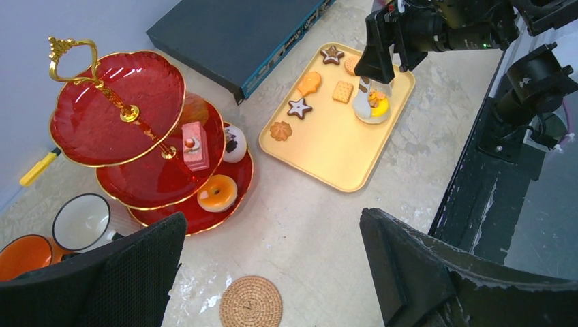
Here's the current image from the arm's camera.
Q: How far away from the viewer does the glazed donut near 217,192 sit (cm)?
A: 50.9 centimetres or so.
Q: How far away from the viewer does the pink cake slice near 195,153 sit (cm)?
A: 41.4 centimetres or so.
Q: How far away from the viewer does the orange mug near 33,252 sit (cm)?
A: 45.3 centimetres or so.
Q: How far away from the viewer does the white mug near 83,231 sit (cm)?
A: 45.1 centimetres or so.
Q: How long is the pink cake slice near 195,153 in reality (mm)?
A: Probably 70 millimetres.
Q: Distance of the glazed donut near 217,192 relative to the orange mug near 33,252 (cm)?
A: They're about 29.5 centimetres apart.
